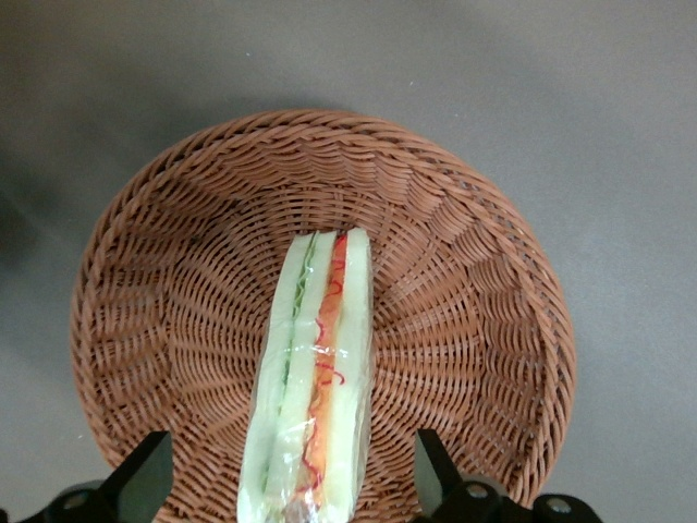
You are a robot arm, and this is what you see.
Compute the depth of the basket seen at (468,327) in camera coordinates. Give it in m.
0.267
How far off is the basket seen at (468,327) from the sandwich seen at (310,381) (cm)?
11.9
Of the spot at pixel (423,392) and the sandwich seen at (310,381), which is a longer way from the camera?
spot at pixel (423,392)
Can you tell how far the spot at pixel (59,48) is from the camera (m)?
0.282
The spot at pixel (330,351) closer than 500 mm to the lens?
Yes
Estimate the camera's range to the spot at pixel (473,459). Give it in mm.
267
